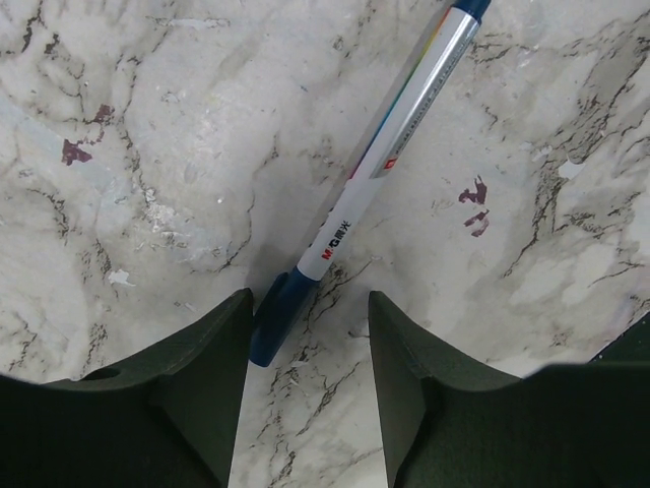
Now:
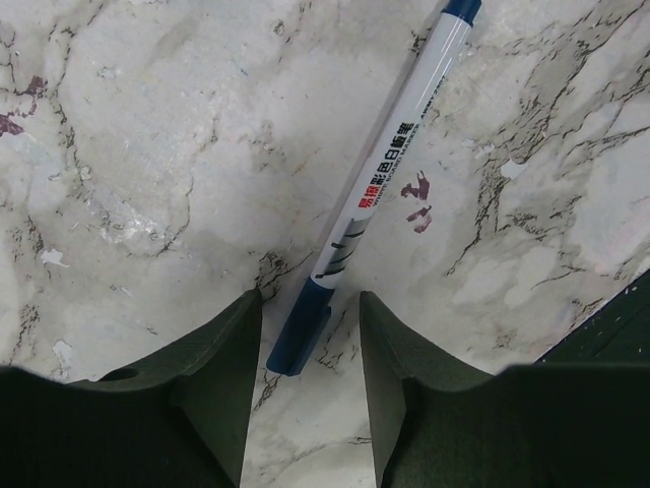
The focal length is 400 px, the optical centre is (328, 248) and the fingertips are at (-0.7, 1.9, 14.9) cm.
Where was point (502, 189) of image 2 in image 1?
[559, 190]
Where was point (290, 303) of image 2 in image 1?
[350, 312]
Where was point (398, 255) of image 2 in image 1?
[456, 260]
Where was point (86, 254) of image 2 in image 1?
[152, 273]
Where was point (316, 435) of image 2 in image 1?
[374, 438]
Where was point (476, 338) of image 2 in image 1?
[533, 337]
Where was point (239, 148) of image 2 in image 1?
[299, 163]
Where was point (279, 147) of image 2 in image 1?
[339, 160]
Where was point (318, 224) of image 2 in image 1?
[377, 233]
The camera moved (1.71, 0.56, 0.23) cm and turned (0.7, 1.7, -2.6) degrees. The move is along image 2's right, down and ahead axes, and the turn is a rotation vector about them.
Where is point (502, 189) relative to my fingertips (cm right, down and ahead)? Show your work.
Match in image 1: (559, 190)
Lens distortion: small
Without the rotation = (559, 190) rotated by (-0.7, -1.7, 2.6) degrees = (545, 206)
Parallax in x = 545 - 502 = 43 px
Pixels from centre = 545 - 328 = 217 px
Depth = (focal length * move right - pixels from centre * move ahead) / parallax = (400 * 1.71 - 217 * 0.23) / 43 = (684 - 49.91) / 43 = 634.09 / 43 = 14.7 cm
Right of the camera = (x - centre x) * depth / focal length = (502 - 328) * 14.7 / 400 = 6.4 cm
Down from the camera = (y - centre y) * depth / focal length = (189 - 248) * 14.7 / 400 = -2.2 cm
From the fingertips = (right, down, depth) - fingertips = (6.4, -2.2, 14.7) - (-0.7, 1.9, 14.9) = (7.1, -4.1, -0.2) cm
Would closing now pinch that exact spot? no
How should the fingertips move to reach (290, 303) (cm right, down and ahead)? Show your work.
Match in image 1: (350, 312)
Lens distortion: small
Without the rotation = (350, 312) rotated by (-0.7, -1.7, 2.6) degrees = (335, 318)
Parallax in x = 335 - 290 = 45 px
Pixels from centre = 335 - 328 = 7 px
Depth = (focal length * move right - pixels from centre * move ahead) / parallax = (400 * 1.71 - 7 * 0.23) / 45 = (684 - 1.61) / 45 = 682.39 / 45 = 15.2 cm
Right of the camera = (x - centre x) * depth / focal length = (290 - 328) * 15.2 / 400 = -1.4 cm
Down from the camera = (y - centre y) * depth / focal length = (303 - 248) * 15.2 / 400 = 2.1 cm
From the fingertips = (right, down, depth) - fingertips = (-1.4, 2.1, 15.2) - (-0.7, 1.9, 14.9) = (-0.7, 0.2, 0.3) cm
Would closing now pinch that exact spot? yes
